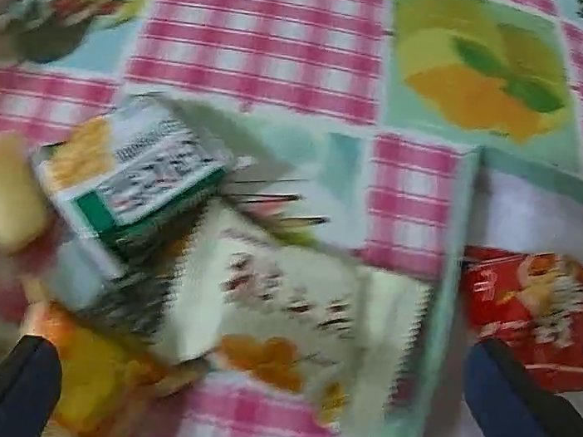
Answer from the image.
Operator: If the camera turned toward the green packet at pixel (129, 174) and badly overshot, from which edge of the view would the green packet at pixel (129, 174) leave, right or left?
Robot: right
Operator: If this camera image were flipped horizontally twice, which side of the red-orange packet at pixel (531, 301) would the green packet at pixel (129, 174) be on: left or right?
Robot: left
Operator: If an object sitting exactly at the photo's centre swapped places with the red-orange packet at pixel (531, 301), which way would the red-orange packet at pixel (531, 301) move, left or right?
Robot: left
